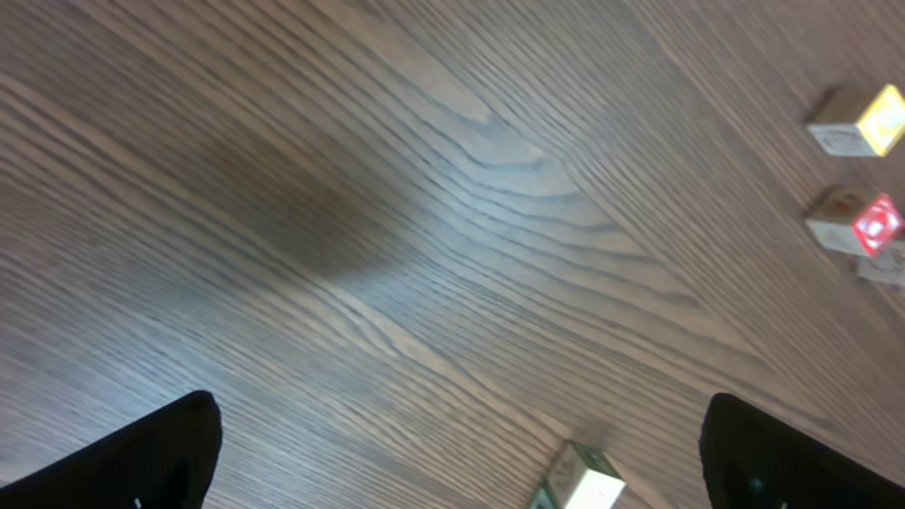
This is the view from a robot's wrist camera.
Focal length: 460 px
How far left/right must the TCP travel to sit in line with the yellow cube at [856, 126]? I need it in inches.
Right 9.0 in
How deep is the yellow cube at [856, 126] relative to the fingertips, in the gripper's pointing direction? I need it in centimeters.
Roughly 19.4 cm
